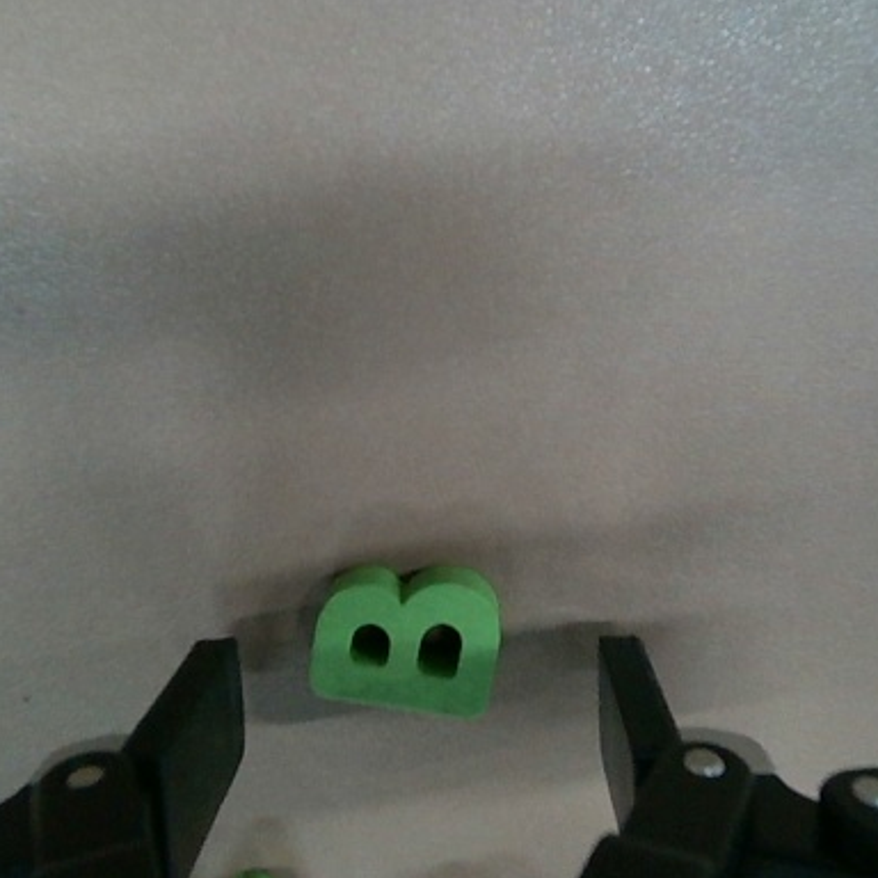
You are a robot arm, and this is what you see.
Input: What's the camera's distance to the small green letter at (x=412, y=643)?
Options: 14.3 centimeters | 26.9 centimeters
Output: 14.3 centimeters
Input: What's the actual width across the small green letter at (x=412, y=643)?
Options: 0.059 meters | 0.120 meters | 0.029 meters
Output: 0.029 meters
